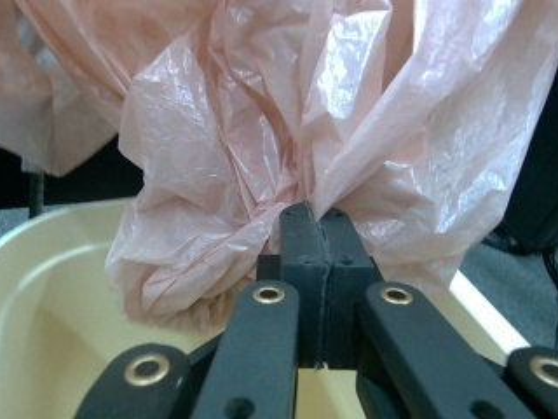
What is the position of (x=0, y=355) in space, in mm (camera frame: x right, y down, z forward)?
(-95, 50, 127)

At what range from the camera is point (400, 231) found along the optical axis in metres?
0.129

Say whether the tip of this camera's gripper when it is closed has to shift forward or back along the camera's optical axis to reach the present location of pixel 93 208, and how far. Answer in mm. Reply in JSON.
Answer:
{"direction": "forward", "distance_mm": 53}

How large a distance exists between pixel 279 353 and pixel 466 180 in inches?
4.23

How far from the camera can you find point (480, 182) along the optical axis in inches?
5.39

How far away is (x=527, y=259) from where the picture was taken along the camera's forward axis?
66.45 inches

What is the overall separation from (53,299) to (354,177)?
13.5 cm

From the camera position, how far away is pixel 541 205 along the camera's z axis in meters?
1.539

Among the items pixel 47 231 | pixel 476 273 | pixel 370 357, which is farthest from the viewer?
pixel 476 273

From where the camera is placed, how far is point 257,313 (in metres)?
0.067

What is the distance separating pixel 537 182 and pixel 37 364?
1790mm

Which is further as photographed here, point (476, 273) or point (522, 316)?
point (476, 273)

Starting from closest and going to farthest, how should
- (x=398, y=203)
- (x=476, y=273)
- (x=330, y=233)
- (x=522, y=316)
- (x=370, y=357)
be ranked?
(x=370, y=357)
(x=330, y=233)
(x=398, y=203)
(x=522, y=316)
(x=476, y=273)

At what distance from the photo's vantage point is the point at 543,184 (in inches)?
59.33

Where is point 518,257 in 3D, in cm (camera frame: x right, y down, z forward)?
(107.3, 21.5, 168.6)

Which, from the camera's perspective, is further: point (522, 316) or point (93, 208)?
point (522, 316)

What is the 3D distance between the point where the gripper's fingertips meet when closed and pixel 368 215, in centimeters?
2.9

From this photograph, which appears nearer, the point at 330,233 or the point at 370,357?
the point at 370,357

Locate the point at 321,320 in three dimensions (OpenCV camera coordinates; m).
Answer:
(0.009, 0.024, 0.084)

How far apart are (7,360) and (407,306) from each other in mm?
137

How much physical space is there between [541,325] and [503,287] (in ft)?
0.609

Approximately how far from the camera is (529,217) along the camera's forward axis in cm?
159.7

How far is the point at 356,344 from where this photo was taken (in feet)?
0.263

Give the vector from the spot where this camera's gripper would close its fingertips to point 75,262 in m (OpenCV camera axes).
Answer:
(-0.097, 0.015, 0.051)

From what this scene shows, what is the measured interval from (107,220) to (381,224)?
0.119 m

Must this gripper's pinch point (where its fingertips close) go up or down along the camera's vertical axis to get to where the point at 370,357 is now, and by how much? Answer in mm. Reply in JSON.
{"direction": "down", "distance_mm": 20}

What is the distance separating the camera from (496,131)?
14.0 centimetres
